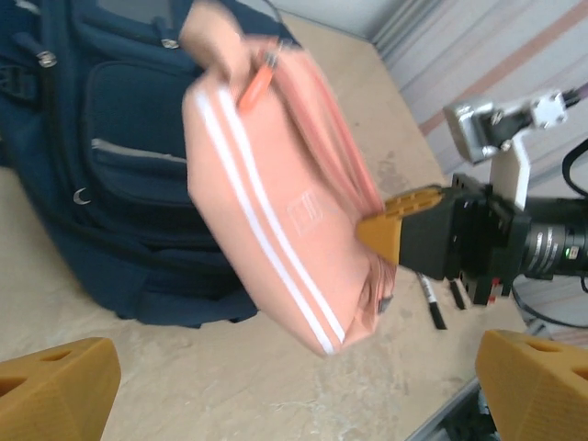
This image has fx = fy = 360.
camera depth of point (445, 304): 0.559 metres
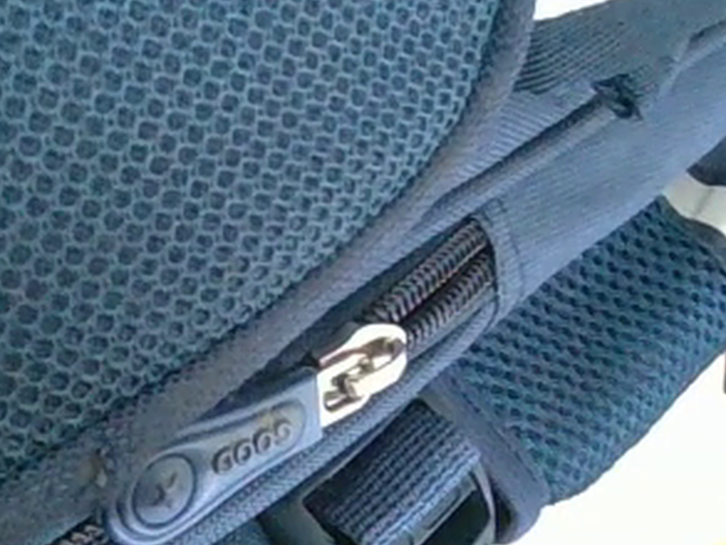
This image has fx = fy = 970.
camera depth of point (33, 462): 0.076 metres
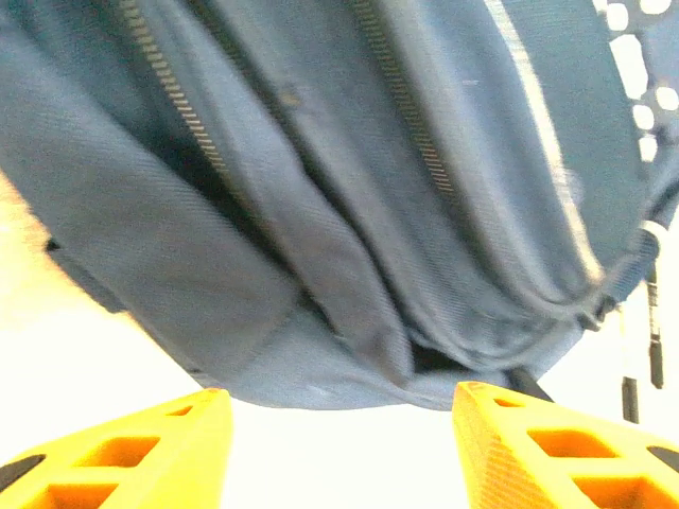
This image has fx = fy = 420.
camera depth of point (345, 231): 0.110 metres
